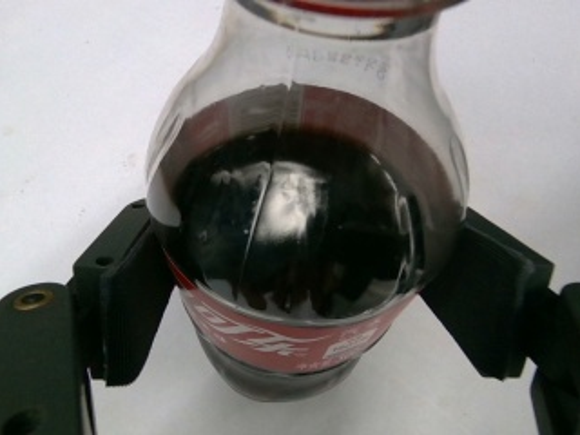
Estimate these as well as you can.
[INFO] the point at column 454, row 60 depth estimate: 30.5 centimeters.
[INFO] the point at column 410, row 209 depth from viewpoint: 7.6 centimeters.
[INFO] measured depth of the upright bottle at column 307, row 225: 7.0 centimeters.
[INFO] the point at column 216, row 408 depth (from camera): 16.9 centimeters.
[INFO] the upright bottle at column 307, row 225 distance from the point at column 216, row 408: 13.3 centimeters.
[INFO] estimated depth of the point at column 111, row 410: 16.4 centimeters.
